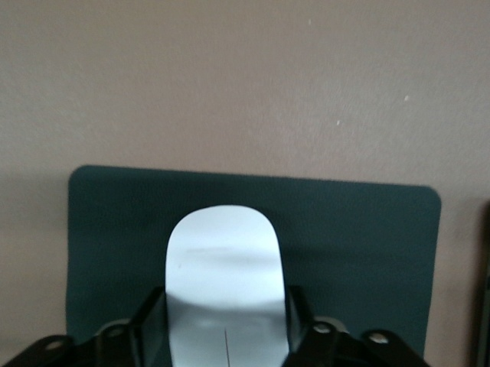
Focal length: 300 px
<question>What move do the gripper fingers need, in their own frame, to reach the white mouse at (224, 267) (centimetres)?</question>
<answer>left: 0.1 / up: 2.4 / back: 1.7</answer>
